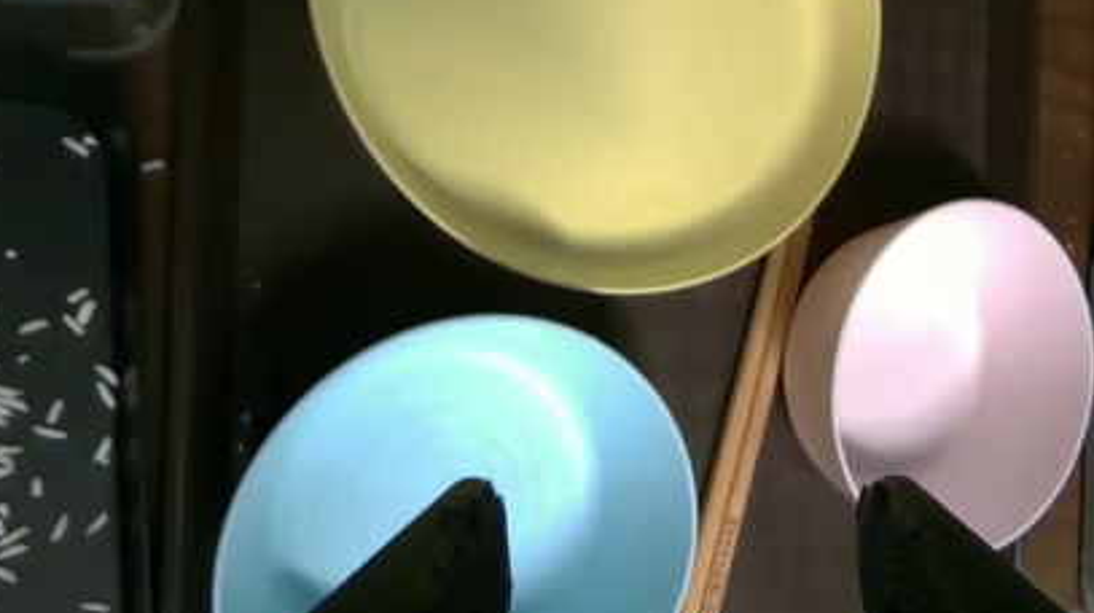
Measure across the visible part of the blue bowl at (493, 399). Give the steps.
Real size ≈ 11.6 cm
Edge pixels: (243, 483), (693, 520)
Apparent size = √((693 − 243)² + (520 − 483)²) = 452 px
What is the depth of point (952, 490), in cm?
32.1
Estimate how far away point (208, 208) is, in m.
0.228
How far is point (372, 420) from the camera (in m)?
0.245
